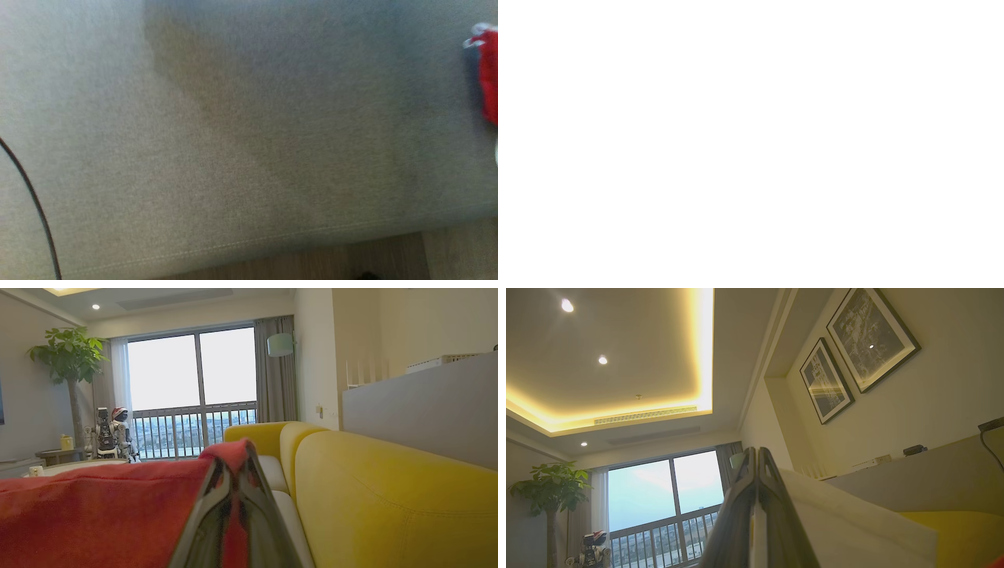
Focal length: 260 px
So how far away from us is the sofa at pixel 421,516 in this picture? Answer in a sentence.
The distance between the lens and the sofa at pixel 421,516 is 1.2 ft.
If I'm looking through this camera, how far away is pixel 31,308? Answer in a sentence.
The z-distance from the camera to pixel 31,308 is 9.2 ft.
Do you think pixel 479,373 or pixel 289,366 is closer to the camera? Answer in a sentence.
In this photo, of pixel 479,373 and pixel 289,366, the one closer to the camera is pixel 479,373.
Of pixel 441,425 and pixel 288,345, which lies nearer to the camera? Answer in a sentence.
In the depth comparison of pixel 441,425 and pixel 288,345, the closer one is pixel 441,425.
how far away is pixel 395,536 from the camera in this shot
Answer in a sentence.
Measured from the camera, pixel 395,536 is 1.3 ft away.
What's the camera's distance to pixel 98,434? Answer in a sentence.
Pixel 98,434 is at a depth of 8.7 ft.
